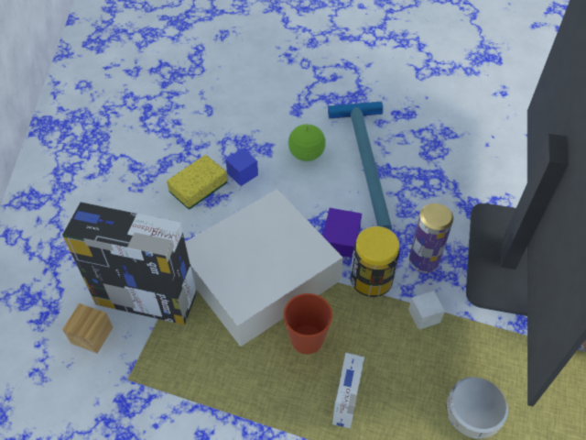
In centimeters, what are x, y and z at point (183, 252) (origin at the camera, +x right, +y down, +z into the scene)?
(-16.4, 4.9, 100.0)

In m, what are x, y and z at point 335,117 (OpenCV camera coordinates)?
(0.087, -0.208, 1.356)

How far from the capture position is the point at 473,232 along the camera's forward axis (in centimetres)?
118.3

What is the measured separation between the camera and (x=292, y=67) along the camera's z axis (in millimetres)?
1460

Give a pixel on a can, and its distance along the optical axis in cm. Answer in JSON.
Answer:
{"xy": [430, 237], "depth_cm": 105.8}

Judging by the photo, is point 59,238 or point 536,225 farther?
point 59,238

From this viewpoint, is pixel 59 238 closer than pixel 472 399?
No

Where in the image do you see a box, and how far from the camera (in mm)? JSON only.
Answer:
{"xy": [260, 264], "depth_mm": 1069}

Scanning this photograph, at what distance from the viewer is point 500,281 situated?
1.12 m

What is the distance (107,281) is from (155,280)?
0.305 ft

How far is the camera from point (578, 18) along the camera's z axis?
1003 mm

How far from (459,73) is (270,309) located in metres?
0.73

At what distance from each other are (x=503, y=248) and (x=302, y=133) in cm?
41.7

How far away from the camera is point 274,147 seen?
1319mm

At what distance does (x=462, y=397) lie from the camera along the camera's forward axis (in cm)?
97.6

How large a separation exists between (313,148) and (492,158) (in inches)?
13.94

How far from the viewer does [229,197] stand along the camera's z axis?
48.95 inches

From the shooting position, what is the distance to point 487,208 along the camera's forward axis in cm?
121.5

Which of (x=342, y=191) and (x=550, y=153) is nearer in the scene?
(x=550, y=153)
